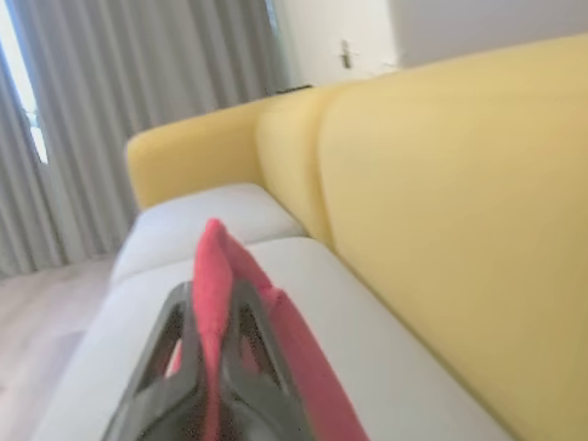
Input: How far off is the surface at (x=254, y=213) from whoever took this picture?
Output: About 72.6 inches from the camera.
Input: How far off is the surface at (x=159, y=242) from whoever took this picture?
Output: About 68.8 inches from the camera.
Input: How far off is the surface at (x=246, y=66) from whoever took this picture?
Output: About 135.5 inches from the camera.
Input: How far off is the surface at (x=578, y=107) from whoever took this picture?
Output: About 20.1 inches from the camera.
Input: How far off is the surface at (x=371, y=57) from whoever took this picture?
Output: About 74.6 inches from the camera.
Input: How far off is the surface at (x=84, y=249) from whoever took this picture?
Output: About 136.0 inches from the camera.
